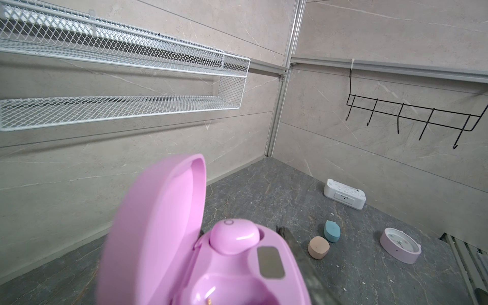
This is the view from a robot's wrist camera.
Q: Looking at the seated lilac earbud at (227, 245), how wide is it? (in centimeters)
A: 1.4 centimeters
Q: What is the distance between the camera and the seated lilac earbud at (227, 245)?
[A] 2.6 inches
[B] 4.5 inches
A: A
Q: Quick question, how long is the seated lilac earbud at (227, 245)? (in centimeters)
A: 2.1 centimeters
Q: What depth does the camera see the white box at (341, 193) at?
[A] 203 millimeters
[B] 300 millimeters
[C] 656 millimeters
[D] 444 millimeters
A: C
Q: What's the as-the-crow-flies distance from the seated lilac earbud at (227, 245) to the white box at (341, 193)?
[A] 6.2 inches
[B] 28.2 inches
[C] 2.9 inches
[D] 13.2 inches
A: B
